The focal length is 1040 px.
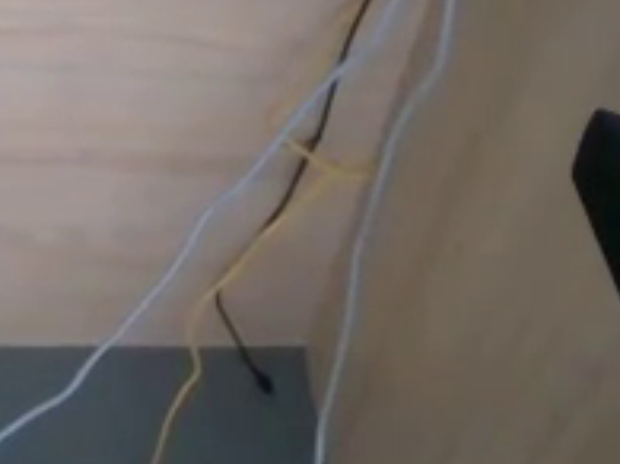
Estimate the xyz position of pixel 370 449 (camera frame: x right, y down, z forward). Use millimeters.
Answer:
(52, 213, 1053)

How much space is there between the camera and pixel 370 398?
1.051 m

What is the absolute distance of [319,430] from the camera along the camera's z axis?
118.8 centimetres

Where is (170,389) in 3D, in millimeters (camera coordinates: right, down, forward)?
(-164, 183, 1194)

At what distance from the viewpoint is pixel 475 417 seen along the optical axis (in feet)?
2.772

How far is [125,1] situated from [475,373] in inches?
16.16

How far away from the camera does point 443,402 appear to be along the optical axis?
90.1 centimetres

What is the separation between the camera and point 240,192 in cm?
105.7

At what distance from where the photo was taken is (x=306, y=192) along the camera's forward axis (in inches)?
42.25

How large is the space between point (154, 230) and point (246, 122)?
17.1 cm

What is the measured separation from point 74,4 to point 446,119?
321 mm

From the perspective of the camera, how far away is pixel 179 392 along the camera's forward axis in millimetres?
1194

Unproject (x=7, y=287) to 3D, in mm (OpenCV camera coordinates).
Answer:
(-335, 66, 1121)

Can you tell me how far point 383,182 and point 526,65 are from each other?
0.274 m

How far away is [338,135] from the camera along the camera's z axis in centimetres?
101.8

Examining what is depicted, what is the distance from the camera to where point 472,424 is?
85.1cm
